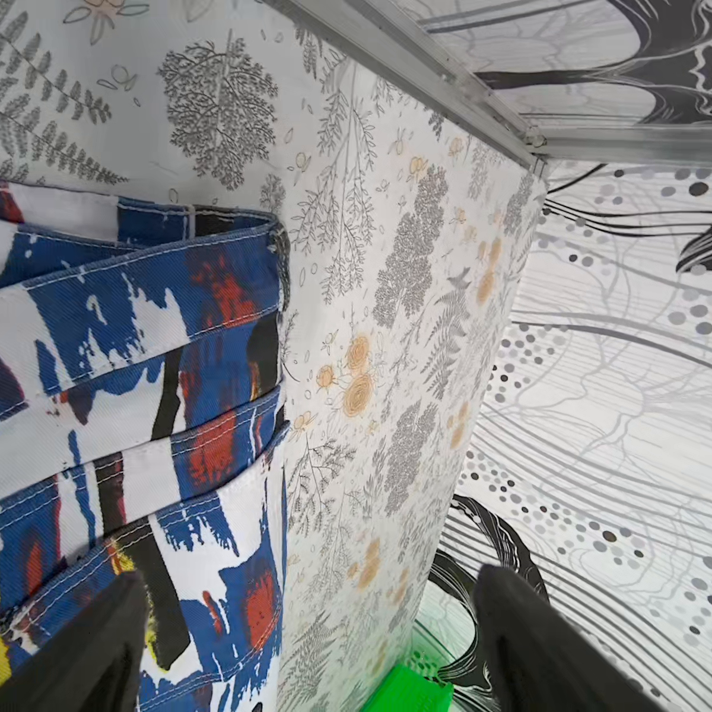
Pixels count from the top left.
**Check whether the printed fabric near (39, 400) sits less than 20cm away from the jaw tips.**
yes

